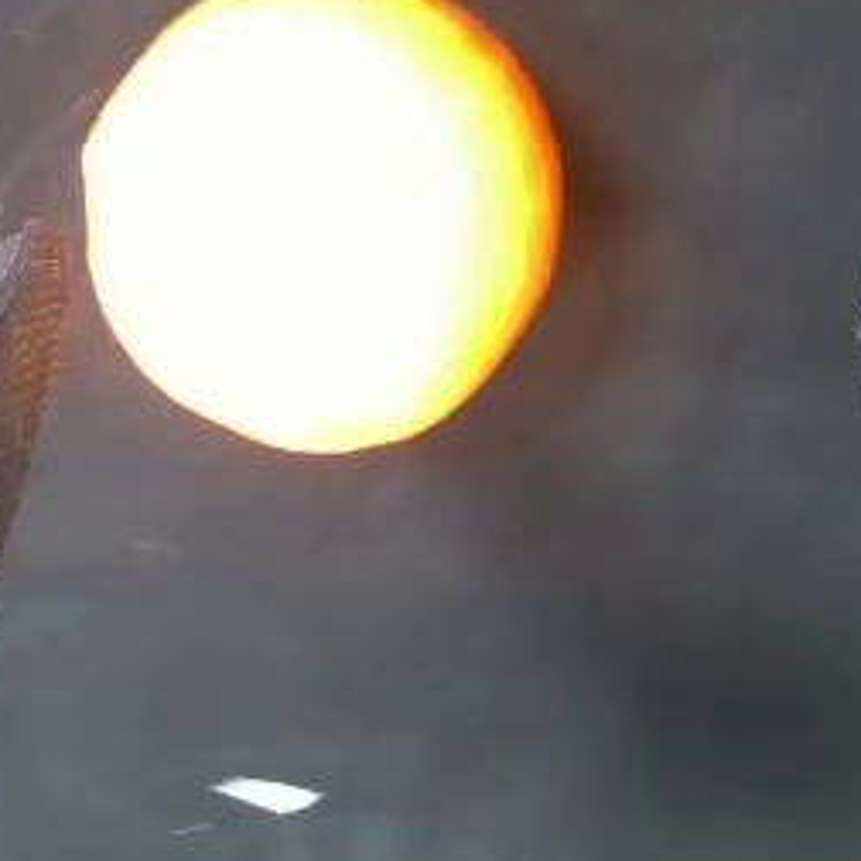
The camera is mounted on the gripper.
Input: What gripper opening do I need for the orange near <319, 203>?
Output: Close to 6.9 cm.
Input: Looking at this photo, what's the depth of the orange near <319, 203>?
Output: 15.5 cm or so.
